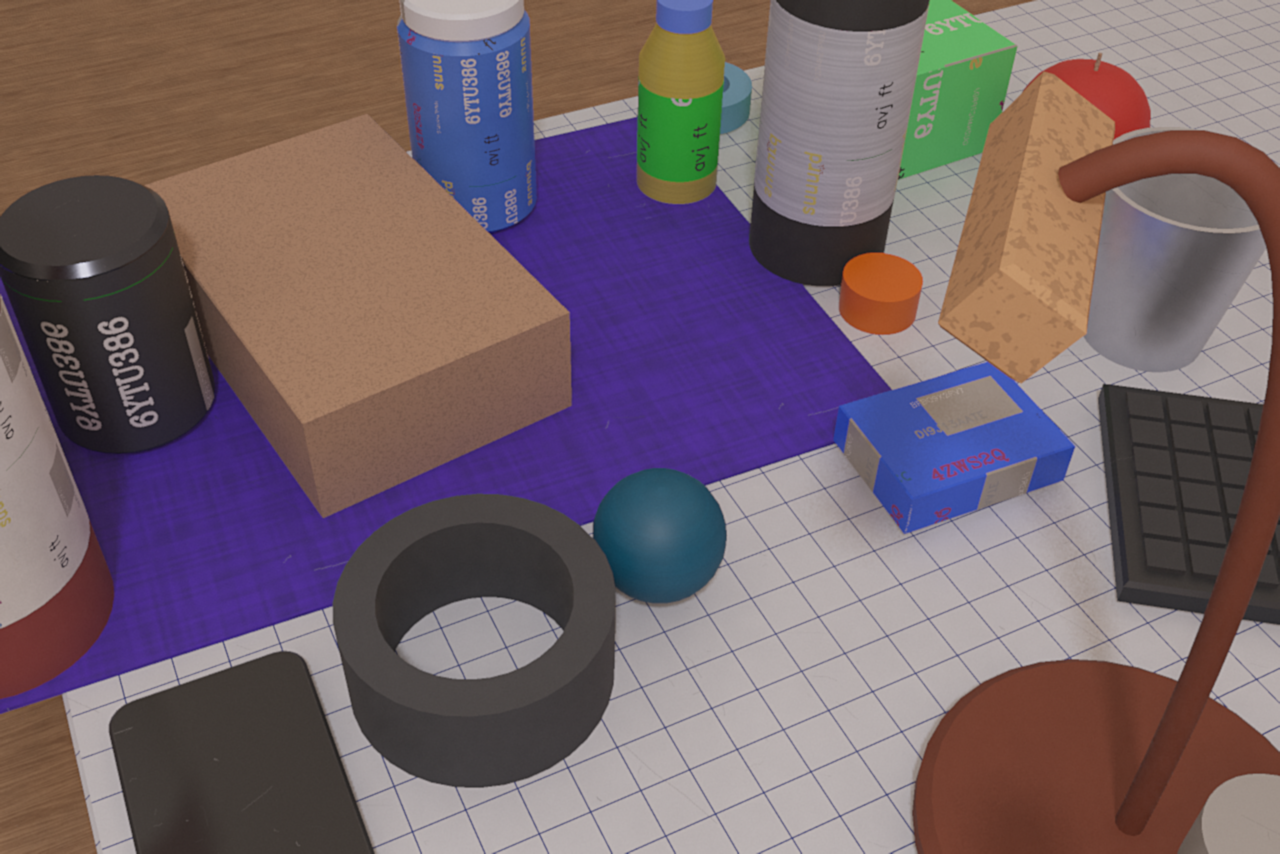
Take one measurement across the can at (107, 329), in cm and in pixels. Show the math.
Real span: about 12.6 cm
Opposite edges: (67, 179), (140, 451)
Span in pixels = sqrt((140 - 67)^2 + (451 - 179)^2) = 282 px
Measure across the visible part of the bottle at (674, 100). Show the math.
Real span: about 4.6 cm
Opposite edges: (638, 100), (721, 102)
Span in pixels = sqrt((721 - 638)^2 + (102 - 100)^2) = 83 px
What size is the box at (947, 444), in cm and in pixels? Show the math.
Real span: about 9.1 cm
Opposite edges: (859, 474), (1043, 412)
Span in pixels = sqrt((1043 - 859)^2 + (474 - 412)^2) = 194 px
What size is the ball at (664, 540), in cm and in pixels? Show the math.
Real span: about 5.5 cm
Opposite edges: (633, 473), (690, 595)
Span in pixels = sqrt((690 - 633)^2 + (595 - 473)^2) = 135 px
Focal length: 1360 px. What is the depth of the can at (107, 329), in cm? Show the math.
Distance from the camera = focal length * real span / span in pixels = 1360 * 12.6 / 282 = 60.8 cm
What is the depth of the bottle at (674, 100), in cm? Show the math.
Distance from the camera = focal length * real span / span in pixels = 1360 * 4.6 / 83 = 75.4 cm
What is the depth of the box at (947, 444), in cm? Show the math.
Distance from the camera = focal length * real span / span in pixels = 1360 * 9.1 / 194 = 63.8 cm
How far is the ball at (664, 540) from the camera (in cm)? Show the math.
Distance from the camera = focal length * real span / span in pixels = 1360 * 5.5 / 135 = 55.4 cm
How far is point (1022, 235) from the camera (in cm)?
30.5
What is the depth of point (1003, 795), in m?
0.50
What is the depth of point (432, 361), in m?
0.59
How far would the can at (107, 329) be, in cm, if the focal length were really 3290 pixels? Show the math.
Distance from the camera = focal length * real span / span in pixels = 3290 * 12.6 / 282 = 147.0 cm
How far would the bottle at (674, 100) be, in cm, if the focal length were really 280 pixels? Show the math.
Distance from the camera = focal length * real span / span in pixels = 280 * 4.6 / 83 = 15.5 cm
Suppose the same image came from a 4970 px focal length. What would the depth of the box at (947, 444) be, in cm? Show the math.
Distance from the camera = focal length * real span / span in pixels = 4970 * 9.1 / 194 = 233.1 cm
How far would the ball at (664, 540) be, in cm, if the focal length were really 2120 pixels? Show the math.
Distance from the camera = focal length * real span / span in pixels = 2120 * 5.5 / 135 = 86.4 cm
